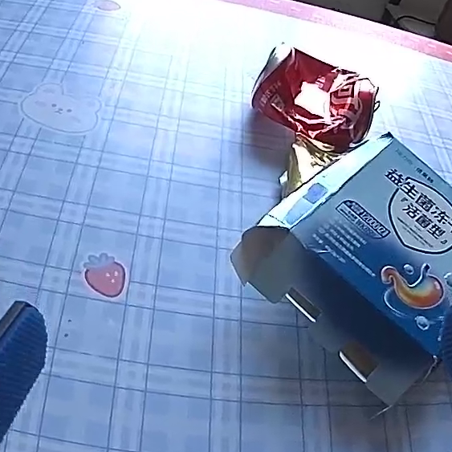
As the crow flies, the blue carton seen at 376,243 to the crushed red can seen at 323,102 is 15.8 cm.
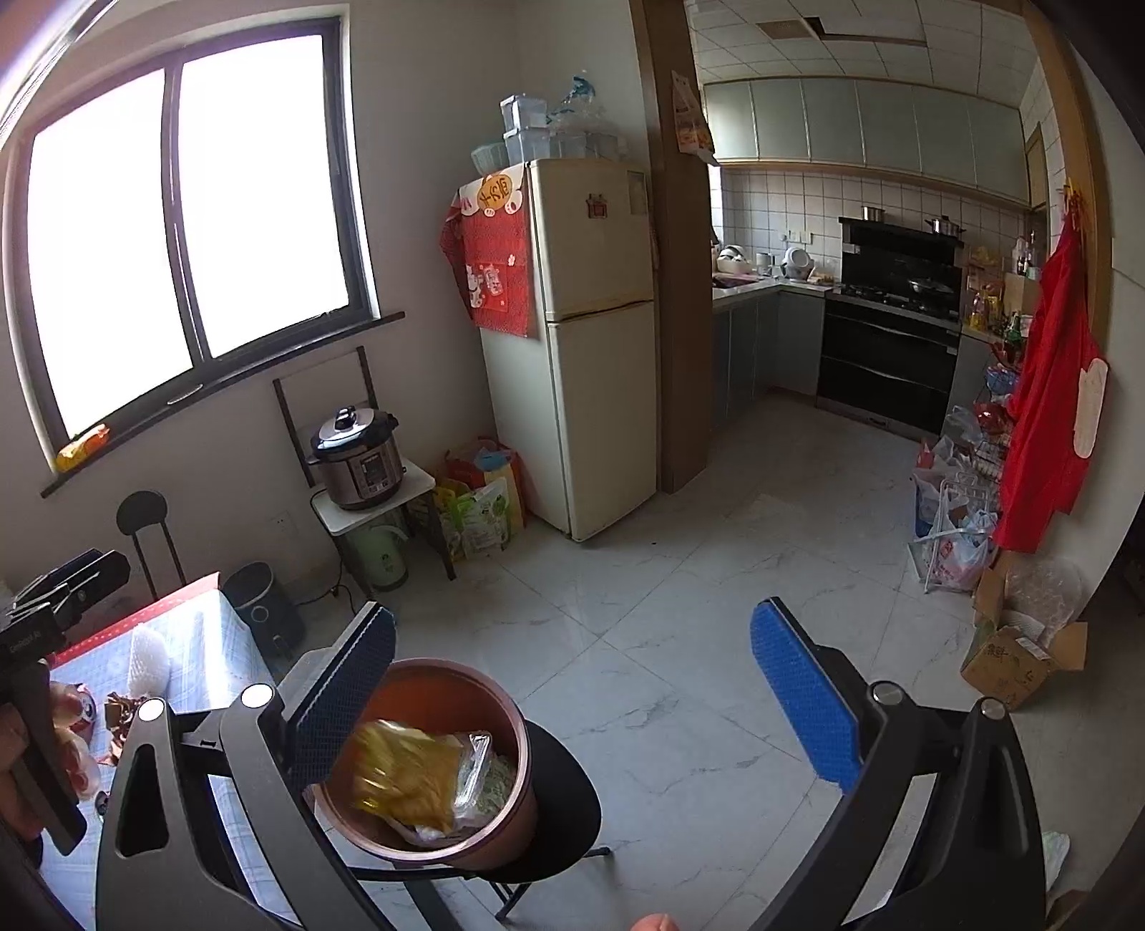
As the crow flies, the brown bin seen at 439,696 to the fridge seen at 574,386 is 107.8 cm.
